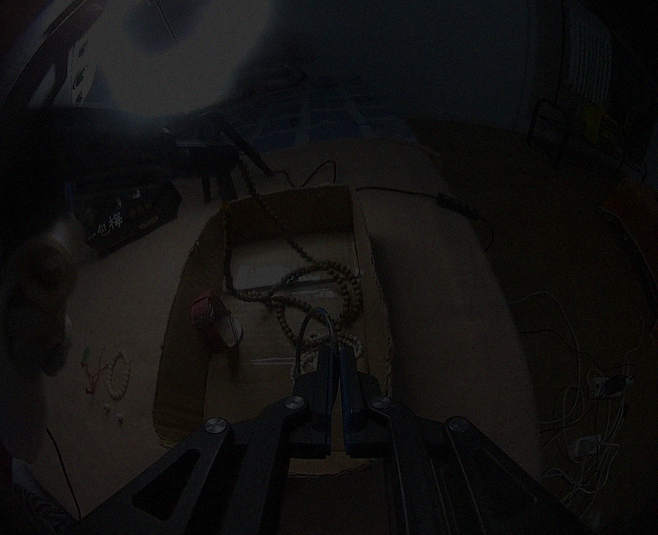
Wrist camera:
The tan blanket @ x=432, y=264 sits 27 cm from the camera.
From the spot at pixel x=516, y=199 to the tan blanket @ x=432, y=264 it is 91 cm.
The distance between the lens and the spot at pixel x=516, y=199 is 80 cm.
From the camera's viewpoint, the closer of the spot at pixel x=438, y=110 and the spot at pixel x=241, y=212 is the spot at pixel x=241, y=212.
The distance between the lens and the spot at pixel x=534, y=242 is 67 cm.
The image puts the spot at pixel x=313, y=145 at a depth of 47 cm.
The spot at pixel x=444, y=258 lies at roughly 27 cm from the camera.
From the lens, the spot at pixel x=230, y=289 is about 27 cm away.
